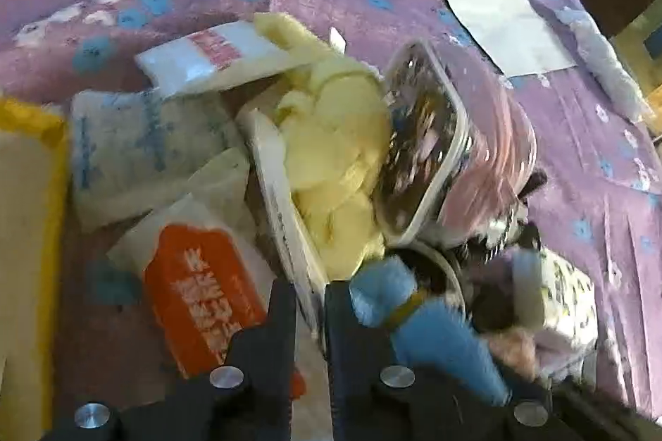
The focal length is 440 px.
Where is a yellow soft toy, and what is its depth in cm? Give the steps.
Pixel: (332, 119)
Opposite edges: (286, 150), (390, 126)
Apparent size = sqrt((390 - 286)**2 + (150 - 126)**2) = 107 px
Actual size ~ 4.5 cm
Depth = focal length * actual size / apparent size = 440 * 4.5 / 107 = 18.5 cm
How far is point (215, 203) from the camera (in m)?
0.162
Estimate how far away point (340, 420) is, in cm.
7.1
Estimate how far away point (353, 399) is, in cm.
7.5
